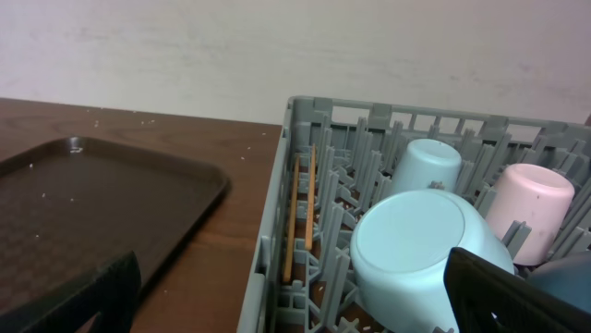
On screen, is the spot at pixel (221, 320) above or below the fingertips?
below

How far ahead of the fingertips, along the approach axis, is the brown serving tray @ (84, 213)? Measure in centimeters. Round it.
22

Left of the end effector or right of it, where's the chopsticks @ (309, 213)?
right

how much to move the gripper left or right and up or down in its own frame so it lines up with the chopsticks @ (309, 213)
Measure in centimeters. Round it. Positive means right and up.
[2, -13]

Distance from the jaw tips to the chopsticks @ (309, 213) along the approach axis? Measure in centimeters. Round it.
23

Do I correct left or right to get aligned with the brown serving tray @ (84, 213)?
left

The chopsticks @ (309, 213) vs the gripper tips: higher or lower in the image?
higher

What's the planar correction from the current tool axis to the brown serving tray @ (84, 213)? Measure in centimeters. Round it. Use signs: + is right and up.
[-25, -12]

